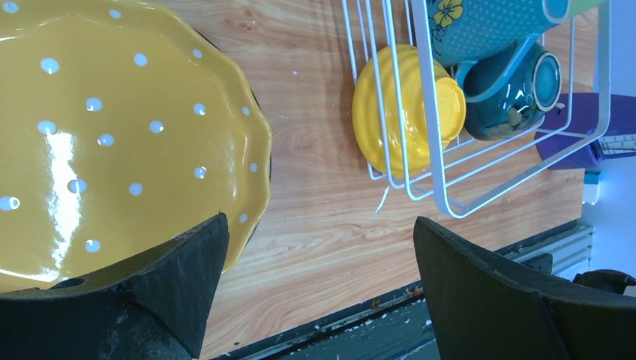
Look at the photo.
1. Of the point at (268,277) and the point at (498,265), which lies nearer to the camera?
The nearer one is the point at (498,265).
2. Depth-wise, the point at (139,319) or the point at (355,207): which comes first?
The point at (139,319), it seems.
3. Looking at this photo, what's the depth of the point at (52,196)?
Roughly 183 mm.
4. camera to the point at (249,56) distance pls
257 mm, roughly.
5. The point at (286,203) closer than 130 mm to the lens?
No.
